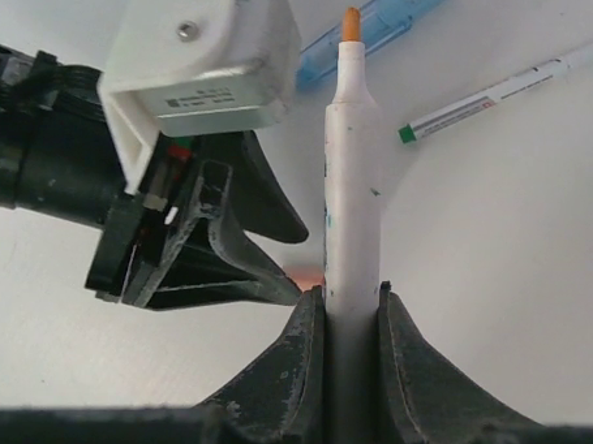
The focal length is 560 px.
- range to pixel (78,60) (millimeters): 399
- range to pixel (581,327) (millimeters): 278
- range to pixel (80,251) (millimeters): 373
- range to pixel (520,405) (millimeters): 281
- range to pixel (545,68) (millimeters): 300
